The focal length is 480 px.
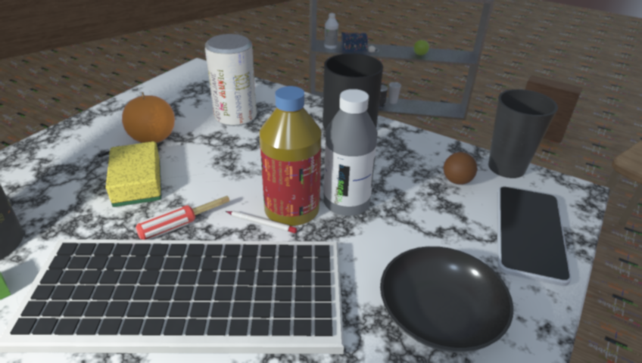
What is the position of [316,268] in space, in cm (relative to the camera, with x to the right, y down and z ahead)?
(-0.4, 8.8, 48.5)

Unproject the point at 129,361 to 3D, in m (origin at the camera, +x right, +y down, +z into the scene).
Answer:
(-0.167, 0.157, 0.417)

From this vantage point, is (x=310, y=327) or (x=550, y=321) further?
(x=550, y=321)

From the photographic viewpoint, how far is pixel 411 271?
49.1cm

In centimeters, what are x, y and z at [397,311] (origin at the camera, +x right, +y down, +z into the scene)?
(7.3, 12.4, 45.3)

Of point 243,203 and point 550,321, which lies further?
point 243,203

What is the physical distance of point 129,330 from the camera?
1.386 ft

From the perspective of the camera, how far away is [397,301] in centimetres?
46.4

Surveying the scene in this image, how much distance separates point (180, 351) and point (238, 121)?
0.387m

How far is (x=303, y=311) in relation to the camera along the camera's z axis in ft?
1.453

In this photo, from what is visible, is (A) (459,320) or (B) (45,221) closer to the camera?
(A) (459,320)

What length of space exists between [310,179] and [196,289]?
16.5cm

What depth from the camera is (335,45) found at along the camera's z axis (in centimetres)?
250.4

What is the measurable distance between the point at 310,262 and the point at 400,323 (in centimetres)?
11.1

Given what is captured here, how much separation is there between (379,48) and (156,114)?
2037 mm

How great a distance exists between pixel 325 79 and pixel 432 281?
0.331 m

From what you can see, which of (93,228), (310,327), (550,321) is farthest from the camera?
(93,228)

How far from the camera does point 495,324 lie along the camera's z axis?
1.438ft

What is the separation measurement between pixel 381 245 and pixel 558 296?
0.186m

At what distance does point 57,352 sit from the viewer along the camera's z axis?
422 millimetres

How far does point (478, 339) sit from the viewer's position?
1.415ft

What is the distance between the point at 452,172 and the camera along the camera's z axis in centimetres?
60.6

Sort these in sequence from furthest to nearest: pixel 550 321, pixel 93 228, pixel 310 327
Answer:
pixel 93 228
pixel 550 321
pixel 310 327
